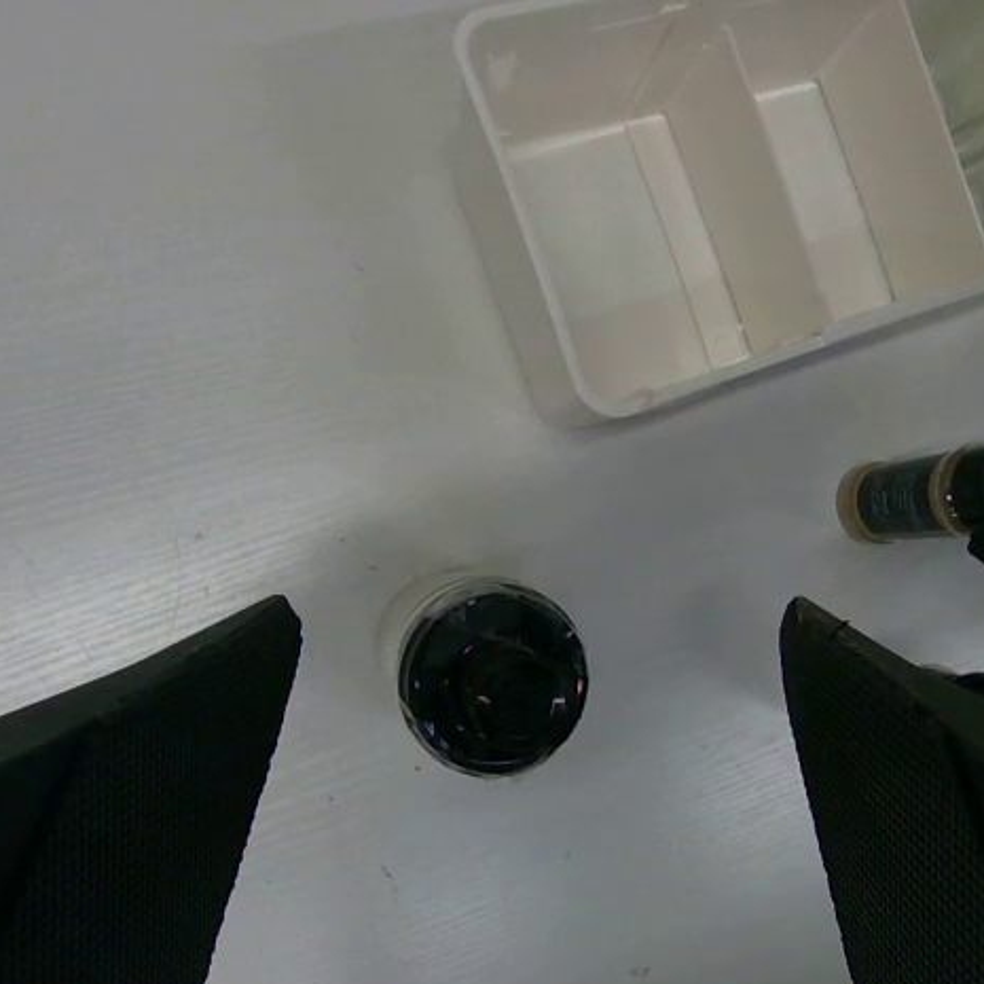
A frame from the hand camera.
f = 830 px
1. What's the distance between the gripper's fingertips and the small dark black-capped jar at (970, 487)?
It's 9.2 inches.
